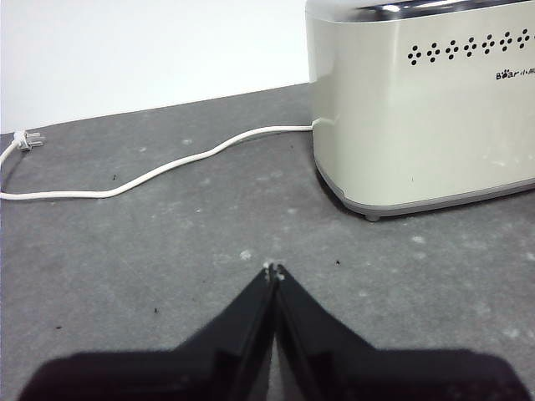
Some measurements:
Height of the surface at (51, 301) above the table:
0.0 centimetres.
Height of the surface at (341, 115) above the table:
9.9 centimetres.
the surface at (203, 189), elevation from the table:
0.0 centimetres.
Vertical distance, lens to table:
21.1 centimetres.
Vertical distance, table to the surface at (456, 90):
11.6 centimetres.
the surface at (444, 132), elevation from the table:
8.5 centimetres.
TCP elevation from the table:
12.0 centimetres.
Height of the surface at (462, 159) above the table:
5.8 centimetres.
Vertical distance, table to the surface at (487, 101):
10.4 centimetres.
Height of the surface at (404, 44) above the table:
15.3 centimetres.
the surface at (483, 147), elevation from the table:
6.6 centimetres.
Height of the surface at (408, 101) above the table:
11.4 centimetres.
